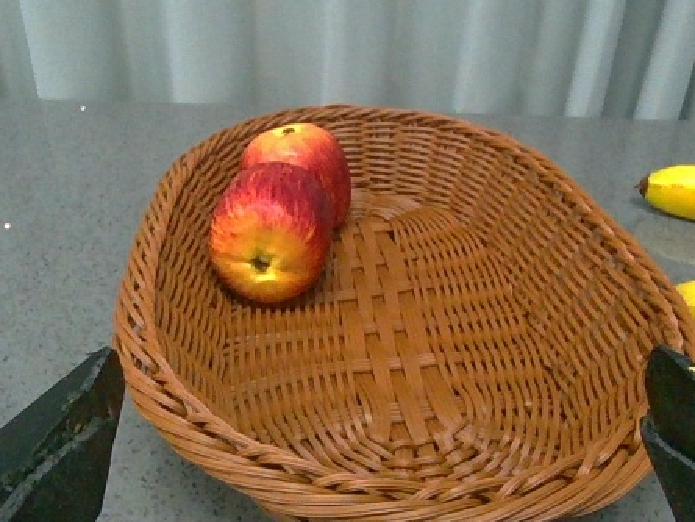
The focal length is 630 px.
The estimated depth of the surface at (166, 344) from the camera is 24 cm.
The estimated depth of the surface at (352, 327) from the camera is 33 cm.
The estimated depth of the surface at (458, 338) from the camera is 32 cm.
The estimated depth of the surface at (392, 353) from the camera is 31 cm.
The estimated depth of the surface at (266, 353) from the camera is 31 cm.
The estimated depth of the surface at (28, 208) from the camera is 44 cm.
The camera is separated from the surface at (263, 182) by 32 cm.
